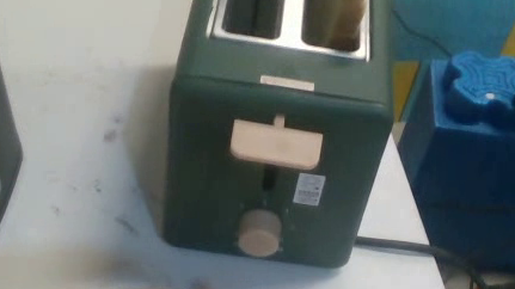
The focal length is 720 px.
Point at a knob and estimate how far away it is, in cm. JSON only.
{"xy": [259, 225], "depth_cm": 46.2}
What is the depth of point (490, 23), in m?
1.251
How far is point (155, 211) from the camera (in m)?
0.538
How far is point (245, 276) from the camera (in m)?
0.508
